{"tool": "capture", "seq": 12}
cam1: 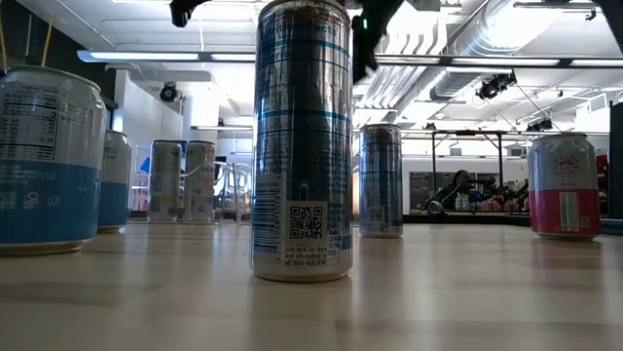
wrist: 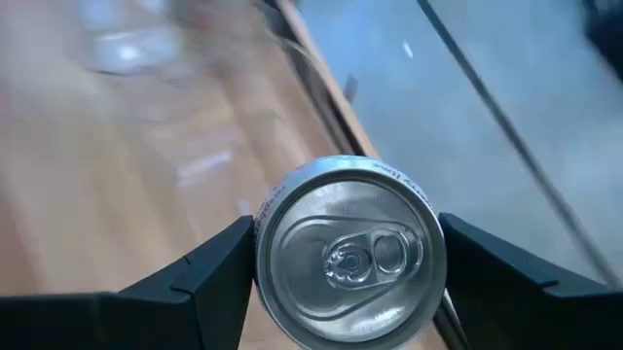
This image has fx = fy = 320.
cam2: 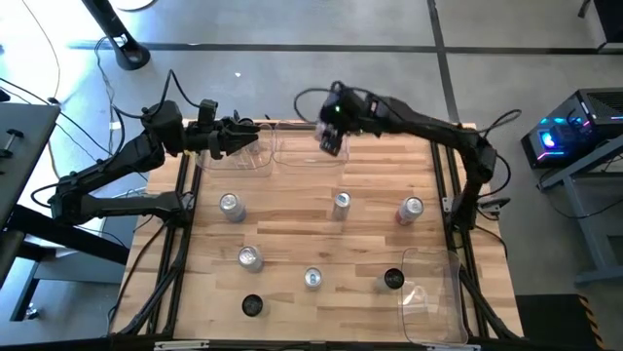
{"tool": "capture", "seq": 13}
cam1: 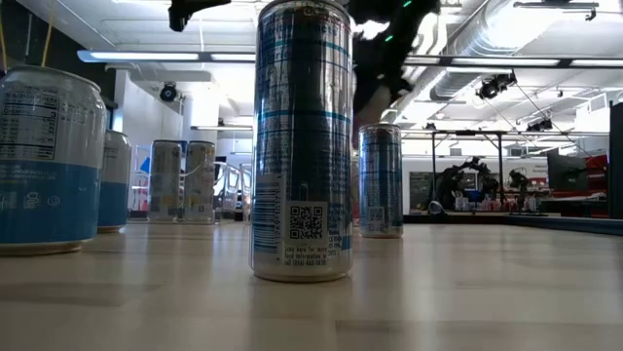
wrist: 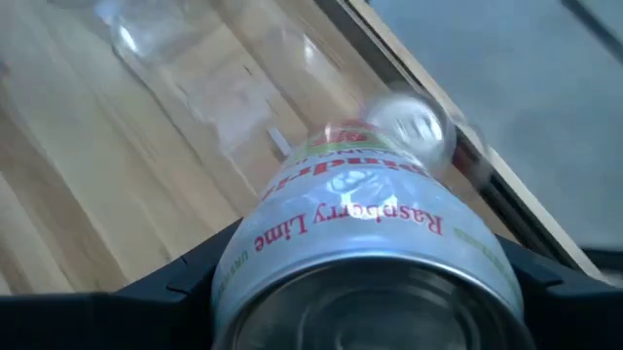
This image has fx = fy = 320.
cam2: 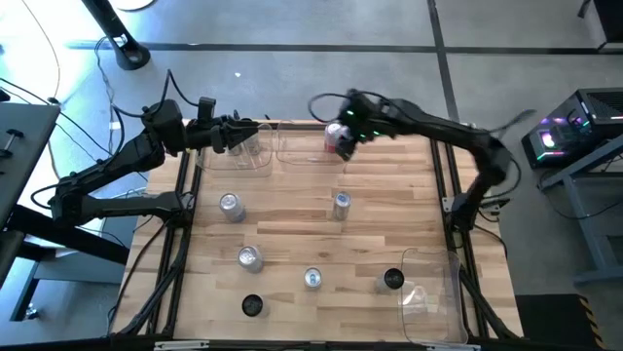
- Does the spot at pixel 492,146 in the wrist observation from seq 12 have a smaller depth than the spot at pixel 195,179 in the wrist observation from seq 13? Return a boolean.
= False
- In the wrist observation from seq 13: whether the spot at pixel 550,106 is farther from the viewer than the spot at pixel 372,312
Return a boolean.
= True
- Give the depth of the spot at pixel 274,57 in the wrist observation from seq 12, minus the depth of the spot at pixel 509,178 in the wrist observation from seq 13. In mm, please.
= 102
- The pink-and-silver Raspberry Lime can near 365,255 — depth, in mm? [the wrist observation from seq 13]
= 53
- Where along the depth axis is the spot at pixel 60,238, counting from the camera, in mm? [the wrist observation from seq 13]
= 299
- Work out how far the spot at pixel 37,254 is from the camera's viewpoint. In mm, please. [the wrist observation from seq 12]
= 286
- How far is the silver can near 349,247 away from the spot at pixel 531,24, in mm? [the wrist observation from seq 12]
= 2460
